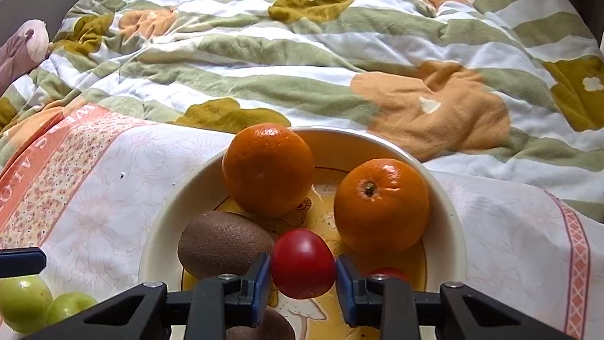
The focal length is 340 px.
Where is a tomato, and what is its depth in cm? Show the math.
Location: (301, 264)
Endpoints: (303, 228), (303, 299)
Apparent size = 299 − 228 = 71 px
Actual size ≈ 3.0 cm
Depth = focal length × actual size ÷ apparent size = 340 × 3.0 ÷ 71 = 14.4 cm
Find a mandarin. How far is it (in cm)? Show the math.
Location: (382, 200)
Endpoints: (333, 209), (429, 202)
Apparent size = √((429 − 333)² + (209 − 202)²) = 96 px
Actual size ≈ 5.6 cm
Depth = focal length × actual size ÷ apparent size = 340 × 5.6 ÷ 96 = 19.8 cm
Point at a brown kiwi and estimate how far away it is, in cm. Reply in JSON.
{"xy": [218, 243], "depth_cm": 19.5}
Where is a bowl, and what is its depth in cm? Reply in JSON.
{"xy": [322, 332], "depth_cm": 18.7}
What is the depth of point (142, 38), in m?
0.917
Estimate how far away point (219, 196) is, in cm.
25.3
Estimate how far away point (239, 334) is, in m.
0.152
